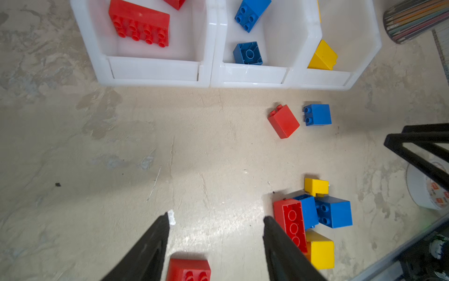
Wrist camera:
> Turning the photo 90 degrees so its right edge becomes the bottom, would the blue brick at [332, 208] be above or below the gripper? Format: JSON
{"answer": "below"}
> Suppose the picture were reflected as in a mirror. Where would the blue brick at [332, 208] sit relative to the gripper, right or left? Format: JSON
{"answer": "left"}
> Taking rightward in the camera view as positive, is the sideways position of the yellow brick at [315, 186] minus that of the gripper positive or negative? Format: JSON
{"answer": "positive"}
